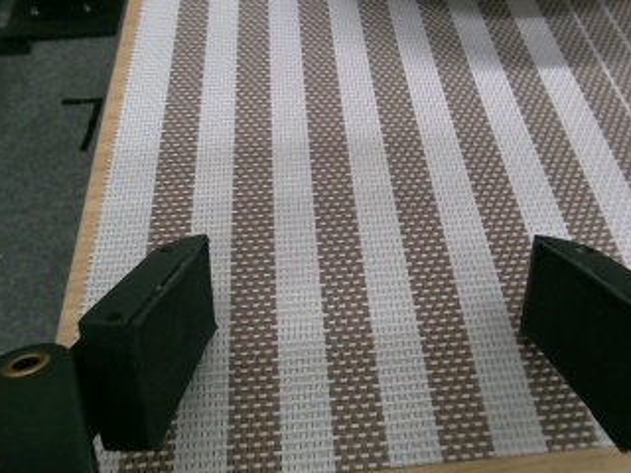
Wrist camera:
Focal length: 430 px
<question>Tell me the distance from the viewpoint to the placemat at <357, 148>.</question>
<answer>About 128 mm.</answer>
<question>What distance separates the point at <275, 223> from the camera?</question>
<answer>117 mm or so.</answer>
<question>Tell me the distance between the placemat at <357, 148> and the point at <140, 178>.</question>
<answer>approx 64 mm</answer>
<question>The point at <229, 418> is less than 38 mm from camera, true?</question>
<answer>No.</answer>
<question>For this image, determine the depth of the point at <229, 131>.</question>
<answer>Estimated at 133 mm.</answer>
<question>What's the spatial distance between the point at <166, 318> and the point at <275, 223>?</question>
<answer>Looks like 51 mm.</answer>
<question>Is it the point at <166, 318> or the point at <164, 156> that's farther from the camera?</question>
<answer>The point at <164, 156> is deeper.</answer>
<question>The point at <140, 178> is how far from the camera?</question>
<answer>Somewhere near 126 mm.</answer>
